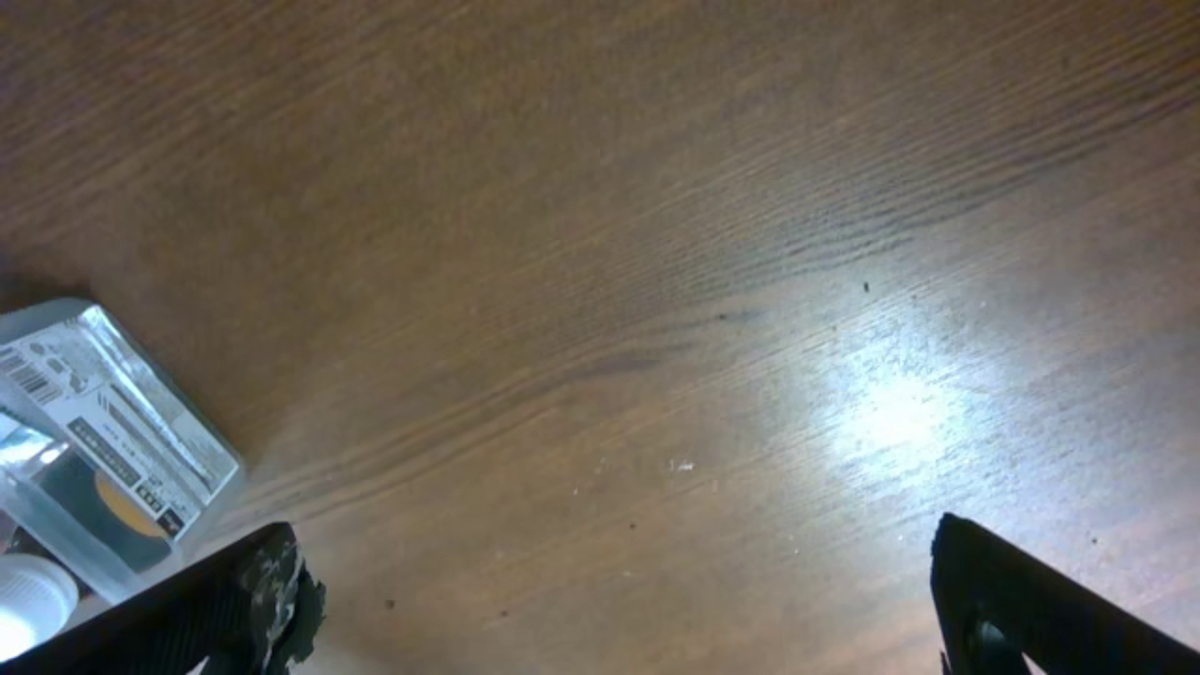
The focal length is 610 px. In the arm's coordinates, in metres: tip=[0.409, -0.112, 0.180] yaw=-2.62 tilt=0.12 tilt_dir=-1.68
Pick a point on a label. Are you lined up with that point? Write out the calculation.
Label: at (72, 364)
Where the gripper would land: (566, 276)
Error right in the picture: about -0.188 m
Error up in the picture: about -0.021 m
Picture right, in the arm's axes = (cos(yaw), sin(yaw)) = (cos(-2.62), sin(-2.62)) = (-0.867, -0.498)
Picture up, in the arm's axes = (-sin(yaw), cos(yaw)) = (0.498, -0.867)
Move = error right * picture right + error up * picture up = -0.188 * (-0.867, -0.498) + (-0.021) * (0.498, -0.867) = (0.153, 0.112) m
Target = tip + move = (0.409, -0.112) + (0.153, 0.112) = (0.562, 0.000) m
Distance to move = sqrt(0.153^2 + 0.112^2) = 0.190 m
Lined up (within 0.02 m)? 0.190 >= 0.02, so no
